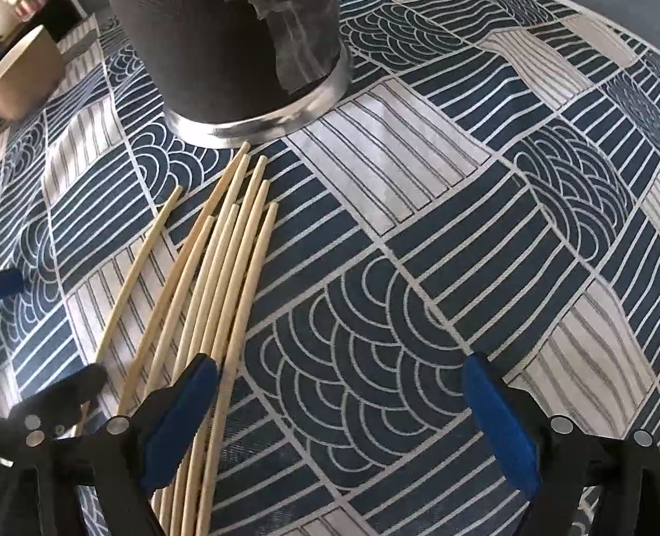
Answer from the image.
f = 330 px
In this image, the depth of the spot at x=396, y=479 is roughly 4 inches.
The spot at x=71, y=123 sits 7 inches from the camera.
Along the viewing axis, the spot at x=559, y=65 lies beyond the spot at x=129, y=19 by 3 inches.
